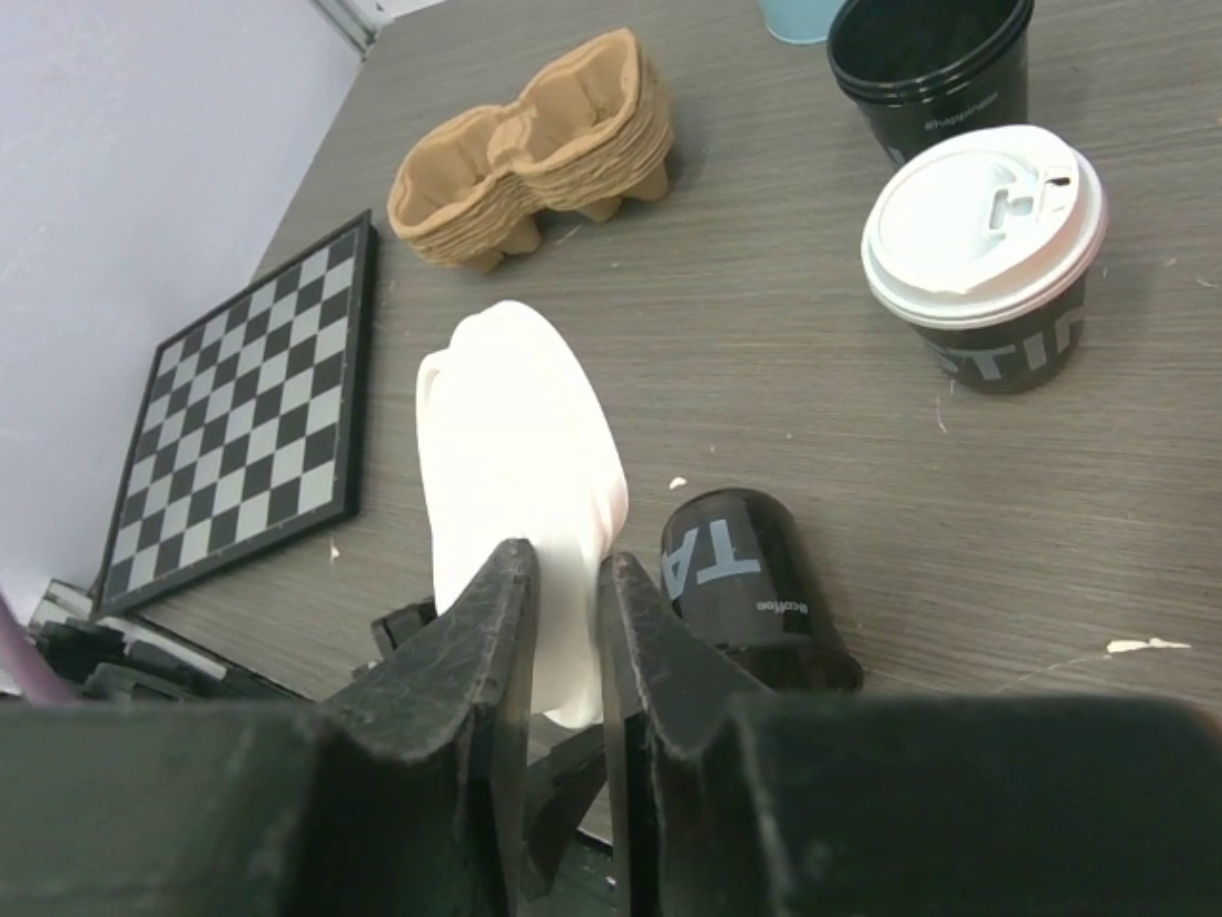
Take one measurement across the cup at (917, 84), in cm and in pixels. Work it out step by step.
True size ~ 8.6 cm
Edge pixels: (839, 84), (1026, 84)
Size in the image = 1026 - 839 = 187 px
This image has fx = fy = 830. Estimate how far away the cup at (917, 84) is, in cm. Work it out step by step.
Distance from the camera = focal length * true size / size in the image = 830 * 8.6 / 187 = 38.2 cm
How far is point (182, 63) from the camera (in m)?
0.865
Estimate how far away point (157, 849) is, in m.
0.030
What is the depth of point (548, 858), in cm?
30.0
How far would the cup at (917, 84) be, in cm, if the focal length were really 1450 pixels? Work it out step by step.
Distance from the camera = focal length * true size / size in the image = 1450 * 8.6 / 187 = 66.7 cm
